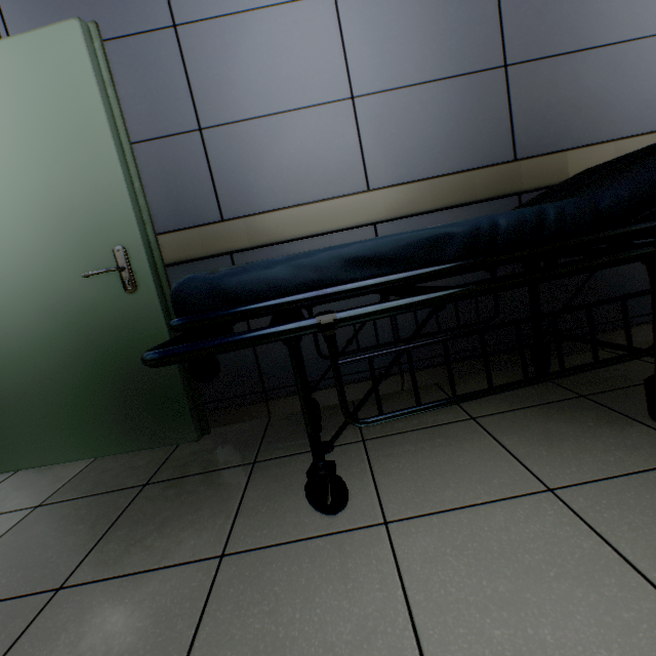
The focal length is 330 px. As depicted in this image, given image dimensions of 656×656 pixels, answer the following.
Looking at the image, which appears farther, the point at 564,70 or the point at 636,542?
the point at 564,70

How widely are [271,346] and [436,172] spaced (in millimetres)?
1332

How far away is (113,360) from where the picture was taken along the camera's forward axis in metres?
1.69

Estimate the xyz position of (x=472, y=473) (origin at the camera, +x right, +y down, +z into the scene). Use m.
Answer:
(0.49, 0.50, 1.12)

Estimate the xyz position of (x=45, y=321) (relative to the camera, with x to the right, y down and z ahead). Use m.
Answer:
(-1.45, -0.03, 1.68)

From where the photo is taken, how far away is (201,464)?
5.10 feet

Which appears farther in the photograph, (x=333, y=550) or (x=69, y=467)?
(x=69, y=467)

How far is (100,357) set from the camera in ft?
5.56

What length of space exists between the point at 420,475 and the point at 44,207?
6.76 ft

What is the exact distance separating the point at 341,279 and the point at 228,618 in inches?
34.8

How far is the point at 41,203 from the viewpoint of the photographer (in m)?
1.58

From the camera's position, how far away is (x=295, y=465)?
138 cm

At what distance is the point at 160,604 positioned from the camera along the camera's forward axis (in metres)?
0.87

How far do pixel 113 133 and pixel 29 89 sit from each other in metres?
0.41

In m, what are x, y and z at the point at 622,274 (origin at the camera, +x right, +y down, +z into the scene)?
(1.71, -0.31, 1.90)

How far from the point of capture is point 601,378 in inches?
62.8

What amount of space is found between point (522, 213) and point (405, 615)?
3.46ft

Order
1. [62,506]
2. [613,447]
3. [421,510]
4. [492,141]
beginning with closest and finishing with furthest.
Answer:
[421,510], [613,447], [62,506], [492,141]

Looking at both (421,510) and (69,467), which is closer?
(421,510)

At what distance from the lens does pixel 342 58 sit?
169 cm

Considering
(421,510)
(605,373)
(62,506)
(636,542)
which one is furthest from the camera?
(605,373)

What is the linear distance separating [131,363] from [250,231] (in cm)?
92

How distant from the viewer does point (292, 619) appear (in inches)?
29.8
